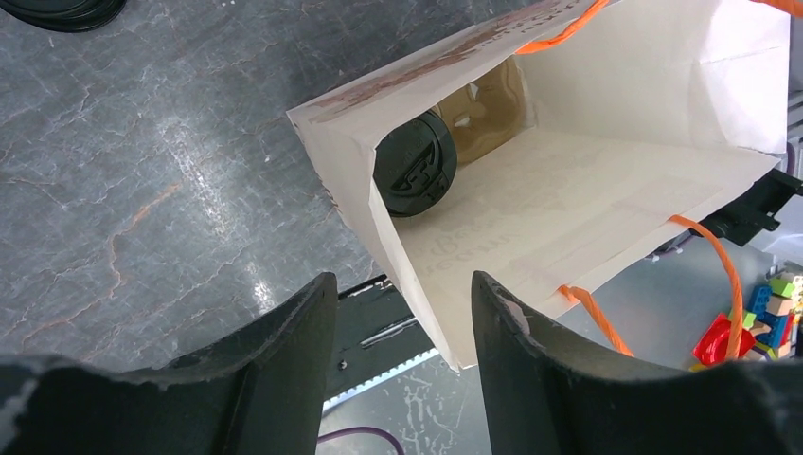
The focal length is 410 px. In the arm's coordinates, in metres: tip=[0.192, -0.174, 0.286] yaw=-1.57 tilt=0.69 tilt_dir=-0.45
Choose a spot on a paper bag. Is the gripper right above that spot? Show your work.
Paper bag: pixel (659, 90)
Where the gripper would land: (392, 268)
Offset right in the image ≈ 0.195 m
Offset up in the image ≈ 0.072 m
Image right, in the arm's axes = (cos(yaw), sin(yaw)) = (cos(-1.57), sin(-1.57)) = (0.001, -1.000)
Image up, in the arm's axes = (-sin(yaw), cos(yaw)) = (1.000, 0.001)
Move = offset right × image right + offset up × image up = 0.195 × (0.001, -1.000) + 0.072 × (1.000, 0.001) = (0.072, -0.195) m
New position = tip + move = (0.192, -0.174) + (0.072, -0.195) = (0.264, -0.369) m
Length of the move = √(0.072² + (-0.195)²) = 0.208 m
Lined up (within 0.02 m)? 0.208 ≥ 0.02, so no
